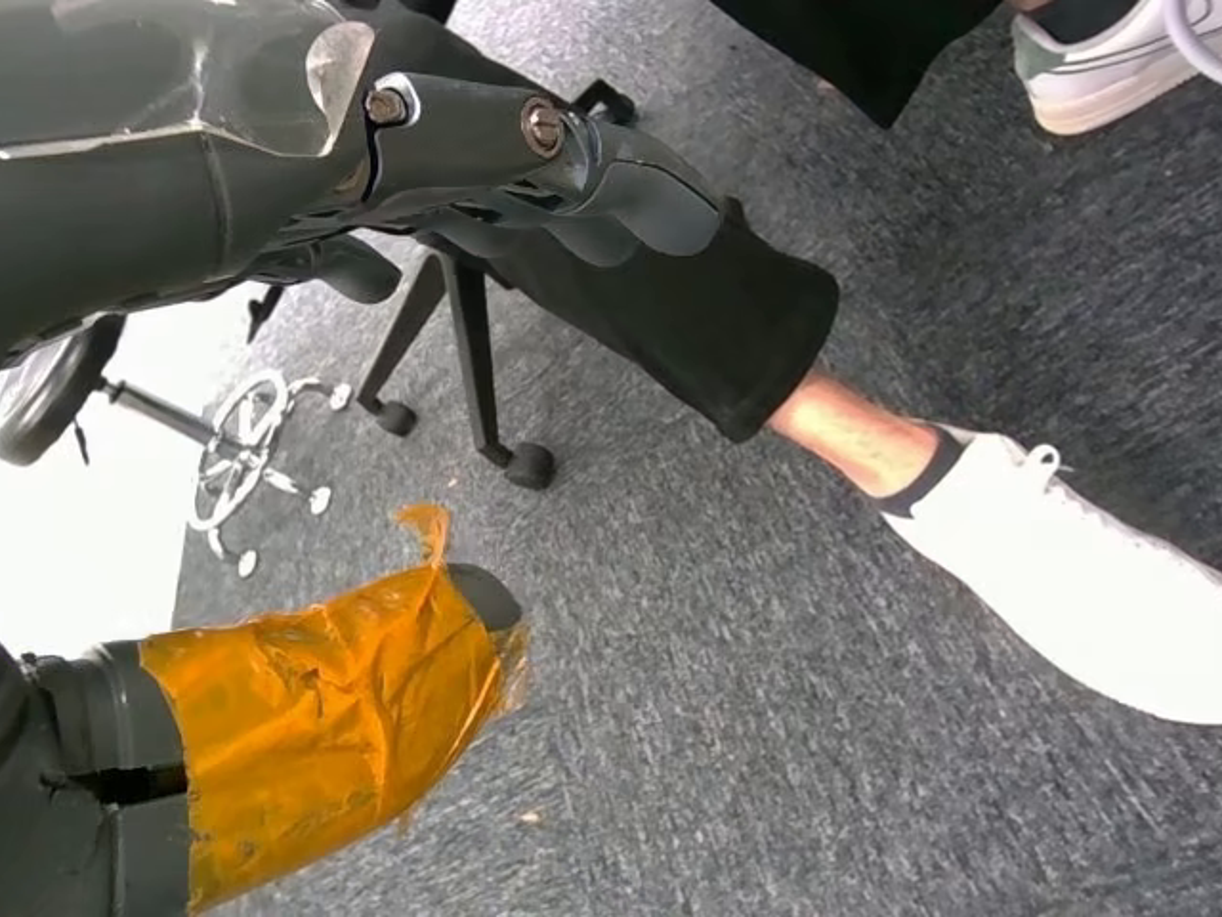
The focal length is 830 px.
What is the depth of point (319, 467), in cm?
118.7
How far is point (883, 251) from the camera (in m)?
0.675
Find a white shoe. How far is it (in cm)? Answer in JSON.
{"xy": [1148, 625], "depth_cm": 43.6}
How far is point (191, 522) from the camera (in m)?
1.388
